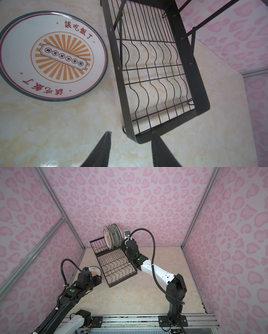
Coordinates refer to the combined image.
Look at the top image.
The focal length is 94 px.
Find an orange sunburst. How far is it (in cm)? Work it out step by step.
Pixel: (51, 60)
Endpoints: (62, 32), (62, 83)
Size in pixels = 83 - 32 = 51 px
Actual size ≈ 12.3 cm
Distance = focal length × actual size / size in pixels = 94 × 12.3 / 51 = 22.7 cm
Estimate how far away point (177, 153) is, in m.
0.29
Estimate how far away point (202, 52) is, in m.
0.50
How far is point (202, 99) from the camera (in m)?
0.32
